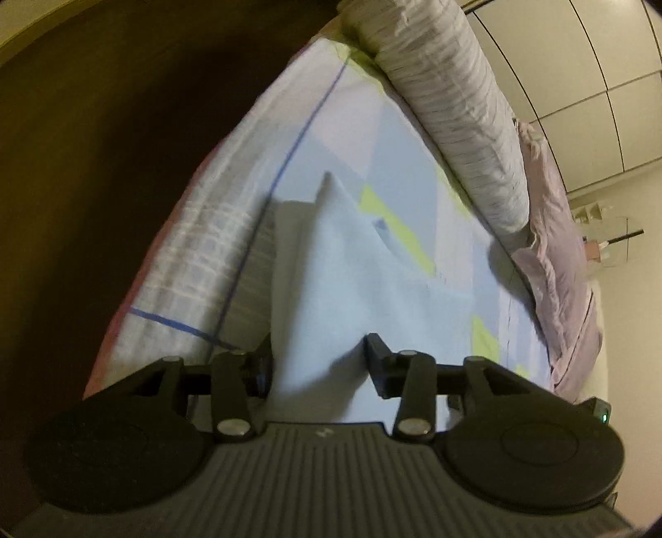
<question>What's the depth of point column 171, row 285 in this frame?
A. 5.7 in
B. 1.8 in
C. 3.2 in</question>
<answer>A.</answer>
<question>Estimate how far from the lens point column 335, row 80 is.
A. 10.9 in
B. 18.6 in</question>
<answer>A.</answer>
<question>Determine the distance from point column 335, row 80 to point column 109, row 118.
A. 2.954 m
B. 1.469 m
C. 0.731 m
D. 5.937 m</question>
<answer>C.</answer>
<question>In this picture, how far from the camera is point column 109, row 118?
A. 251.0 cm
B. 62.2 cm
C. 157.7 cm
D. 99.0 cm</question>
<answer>B.</answer>
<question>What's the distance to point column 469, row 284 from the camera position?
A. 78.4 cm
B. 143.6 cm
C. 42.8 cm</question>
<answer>C.</answer>
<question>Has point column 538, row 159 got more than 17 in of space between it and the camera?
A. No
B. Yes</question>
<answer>B.</answer>
